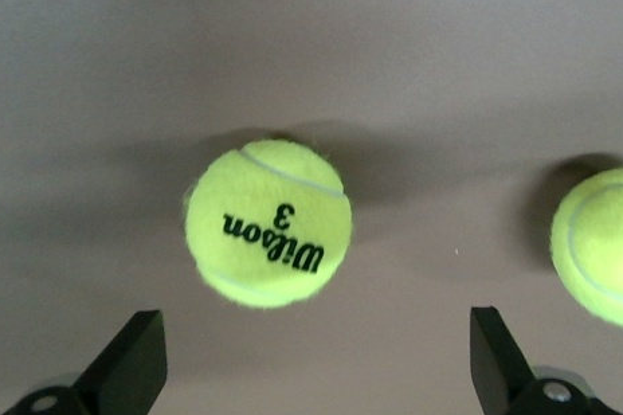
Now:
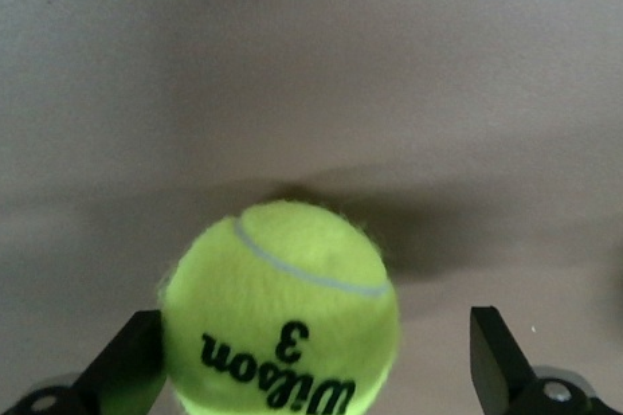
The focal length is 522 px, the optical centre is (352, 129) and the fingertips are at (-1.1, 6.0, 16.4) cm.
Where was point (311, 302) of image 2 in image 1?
[295, 193]
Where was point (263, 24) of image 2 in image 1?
[264, 17]
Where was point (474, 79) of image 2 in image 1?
[409, 60]
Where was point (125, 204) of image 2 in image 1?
[155, 151]
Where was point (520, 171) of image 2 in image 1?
[442, 127]
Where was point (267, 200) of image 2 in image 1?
[262, 139]
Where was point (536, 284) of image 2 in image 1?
[454, 213]
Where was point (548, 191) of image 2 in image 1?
[461, 142]
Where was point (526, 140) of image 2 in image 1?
[446, 104]
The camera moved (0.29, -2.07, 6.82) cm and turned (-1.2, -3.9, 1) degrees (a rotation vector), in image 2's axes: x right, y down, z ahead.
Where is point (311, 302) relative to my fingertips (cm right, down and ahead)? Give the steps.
Match in image 1: (295, 193)
Lens distortion: small
Corrected for the turn = (295, 193) rotated by (1.2, 3.9, -1) degrees = (332, 182)
Disparity in y = 182 - 302 = -120 px
Pixels from centre = 182 - 129 = 53 px
Depth = (focal length · move down - pixels from centre · move ahead) / disparity = (522 · (-2.07) - 53 · 6.82) / (-120) = (-1080.54 - 361.46) / (-120) = -1442 / (-120) = 12.0 cm
Right of the camera = (x - centre x) · depth / focal length = (311 - 352) · 12.0 / 522 = -0.9 cm
Down from the camera = (y - centre y) · depth / focal length = (302 - 129) · 12.0 / 522 = 4.0 cm
Offset = (right, down, depth) - fingertips = (-0.9, 4.0, 12.0) - (-1.1, 6.0, 16.4) = (0.2, -2.0, -4.4) cm
Between the fingers? no
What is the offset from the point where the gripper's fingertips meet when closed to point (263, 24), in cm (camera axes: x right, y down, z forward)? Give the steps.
Match in image 1: (264, 17)
Lens distortion: small
Corrected for the turn = (264, 17) rotated by (1.2, 3.9, -1) degrees = (298, 8)
Disparity in x = 298 - 263 = 35 px
Pixels from centre = 298 - 352 = -54 px
Depth = (focal length · move right - pixels from centre · move ahead) / disparity = (522 · 0.29 - (-54) · 6.82) / 35 = (151.38 - (-368.28)) / 35 = 519.66 / 35 = 14.8 cm
Right of the camera = (x - centre x) · depth / focal length = (263 - 352) · 14.8 / 522 = -2.5 cm
Down from the camera = (y - centre y) · depth / focal length = (24 - 129) · 14.8 / 522 = -3.0 cm
Offset = (right, down, depth) - fingertips = (-2.5, -3.0, 14.8) - (-1.1, 6.0, 16.4) = (-1.4, -9.0, -1.6) cm
Between the fingers? no
